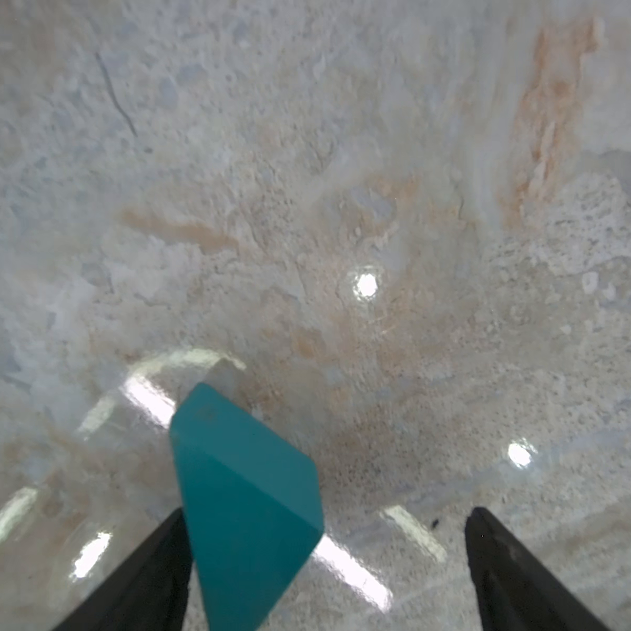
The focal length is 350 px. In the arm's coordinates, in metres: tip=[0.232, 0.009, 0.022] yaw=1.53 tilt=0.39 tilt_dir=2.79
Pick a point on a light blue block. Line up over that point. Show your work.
Light blue block: pixel (247, 478)
Where the gripper would land: (327, 493)
Offset right in the picture ≈ -0.020 m
Offset up in the picture ≈ 0.022 m
Picture right, in the arm's axes = (cos(yaw), sin(yaw)) = (cos(1.53), sin(1.53)) = (0.041, 0.999)
Picture up, in the arm's axes = (-sin(yaw), cos(yaw)) = (-0.999, 0.041)
Move = offset right · picture right + offset up · picture up = -0.020 · (0.041, 0.999) + 0.022 · (-0.999, 0.041) = (-0.023, -0.019) m
Target = tip + move = (0.232, 0.009) + (-0.023, -0.019) = (0.209, -0.010) m
Distance to move = √((-0.023)² + (-0.019)²) = 0.030 m
Lined up to begin with (within 0.02 m)? 0.030 ≥ 0.02, so no
